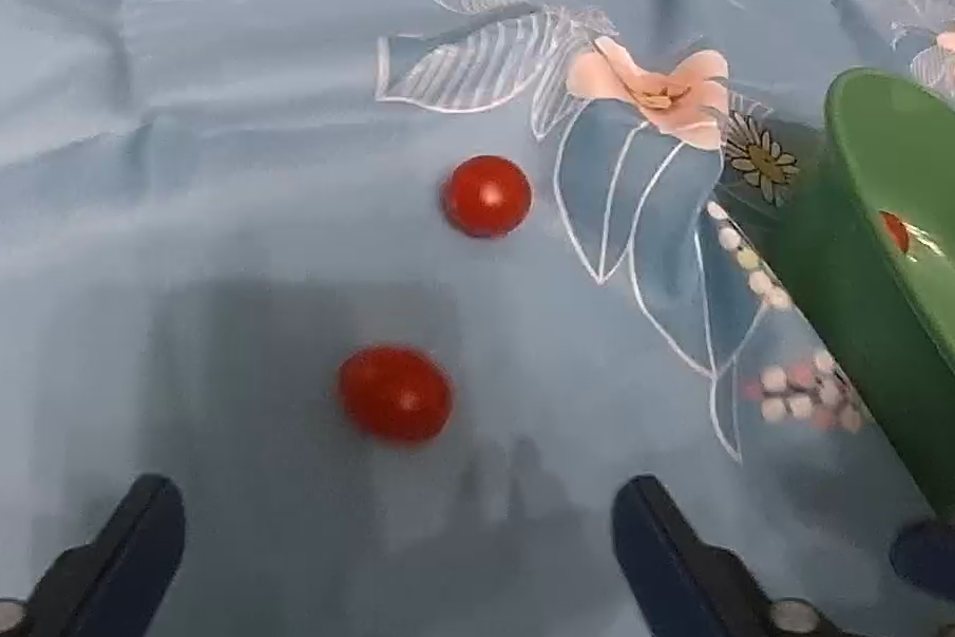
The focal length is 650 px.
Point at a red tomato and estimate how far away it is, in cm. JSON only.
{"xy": [397, 392], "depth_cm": 16.2}
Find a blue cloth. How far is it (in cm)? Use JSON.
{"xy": [87, 107], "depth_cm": 18.2}
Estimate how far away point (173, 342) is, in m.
0.177
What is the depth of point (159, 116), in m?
0.187
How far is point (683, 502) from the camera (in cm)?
17.6
